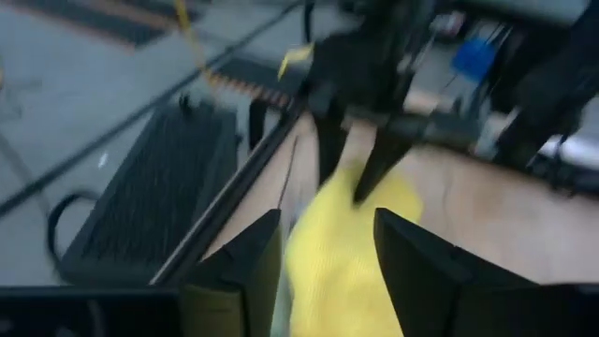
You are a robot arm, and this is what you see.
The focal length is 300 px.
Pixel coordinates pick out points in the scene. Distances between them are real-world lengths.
The vector from point (475,192) to point (302,149) has a length of 27 cm.
The scene depth at point (185,84) is 210 cm.
Ranking point (206,45) and point (332,241) by depth, the farther comes out as point (206,45).
Looking at point (63,92) and point (475,192), the one further back is point (63,92).
Of point (80,56) and point (302,149), nearest the camera position is point (302,149).
